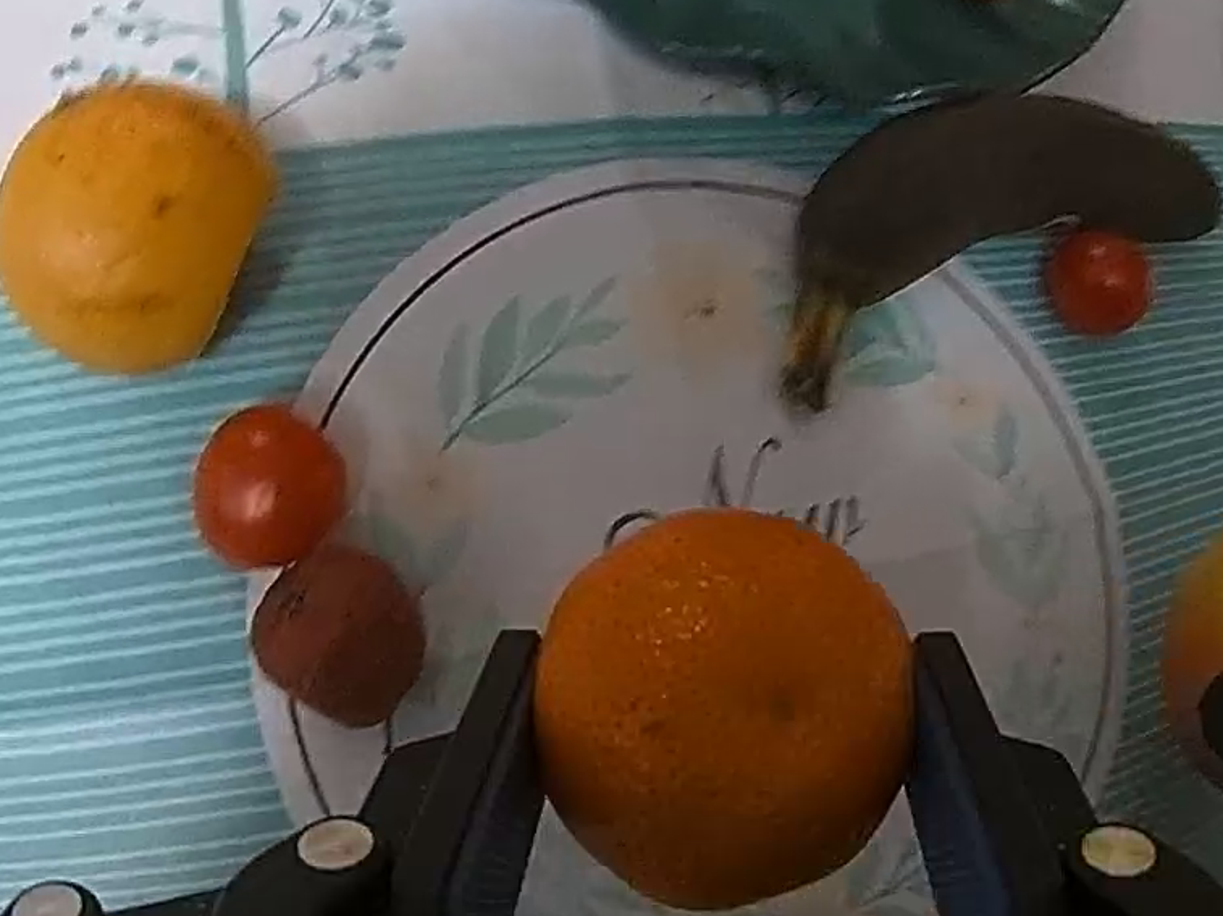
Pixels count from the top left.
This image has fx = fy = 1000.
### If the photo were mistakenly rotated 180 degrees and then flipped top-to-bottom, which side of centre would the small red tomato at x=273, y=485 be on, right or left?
Right.

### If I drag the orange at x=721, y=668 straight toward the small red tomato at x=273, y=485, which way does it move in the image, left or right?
Left.

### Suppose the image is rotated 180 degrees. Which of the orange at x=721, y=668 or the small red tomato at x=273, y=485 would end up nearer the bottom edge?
The small red tomato.

